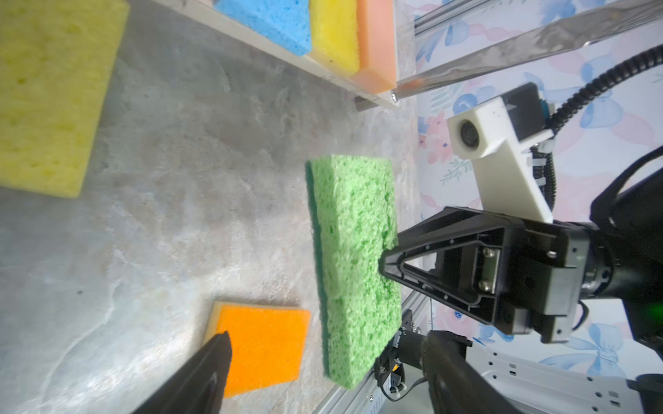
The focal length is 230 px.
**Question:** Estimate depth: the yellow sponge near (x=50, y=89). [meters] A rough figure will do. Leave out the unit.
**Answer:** 0.12

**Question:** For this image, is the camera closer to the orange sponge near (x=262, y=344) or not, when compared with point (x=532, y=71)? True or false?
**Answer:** true

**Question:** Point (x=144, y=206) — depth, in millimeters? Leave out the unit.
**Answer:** 169

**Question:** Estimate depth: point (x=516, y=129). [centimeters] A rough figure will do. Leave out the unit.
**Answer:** 15

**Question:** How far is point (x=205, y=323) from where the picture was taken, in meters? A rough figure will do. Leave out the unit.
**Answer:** 0.20

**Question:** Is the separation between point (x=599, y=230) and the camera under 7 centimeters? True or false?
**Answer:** false

